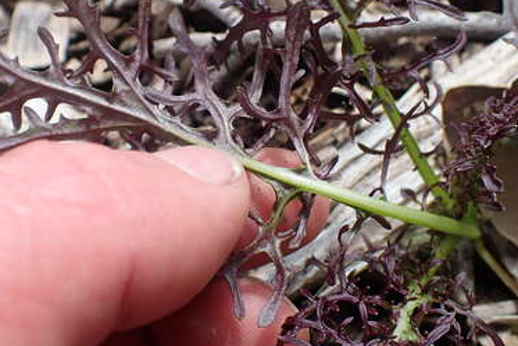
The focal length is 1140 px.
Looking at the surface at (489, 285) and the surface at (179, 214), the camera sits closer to the surface at (179, 214).
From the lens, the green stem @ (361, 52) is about 21 cm away.
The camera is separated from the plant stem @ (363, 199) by 21 cm.
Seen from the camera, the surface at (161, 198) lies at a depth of 19 cm.
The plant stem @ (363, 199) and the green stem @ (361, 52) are 3 cm apart.
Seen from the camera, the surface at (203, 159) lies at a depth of 20 cm.
